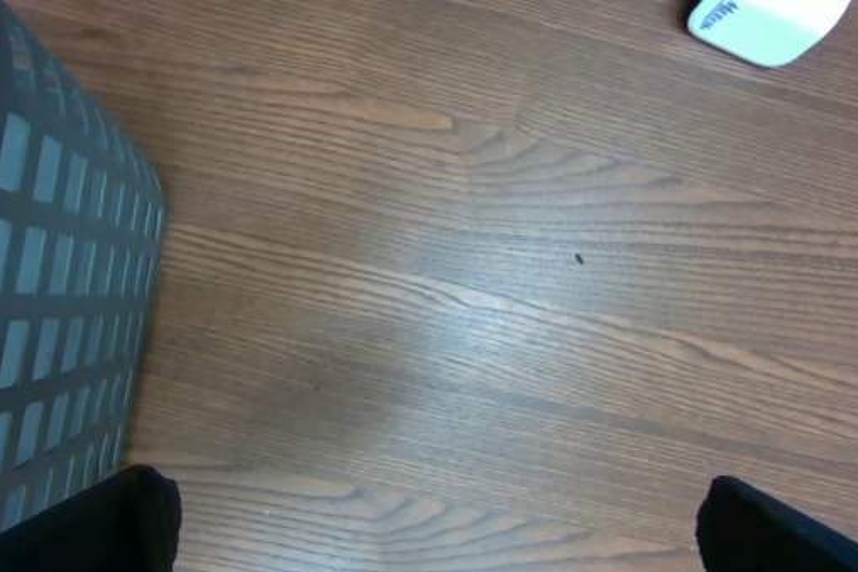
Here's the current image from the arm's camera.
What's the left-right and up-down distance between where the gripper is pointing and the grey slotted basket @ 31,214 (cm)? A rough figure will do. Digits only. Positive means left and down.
(16, -1)
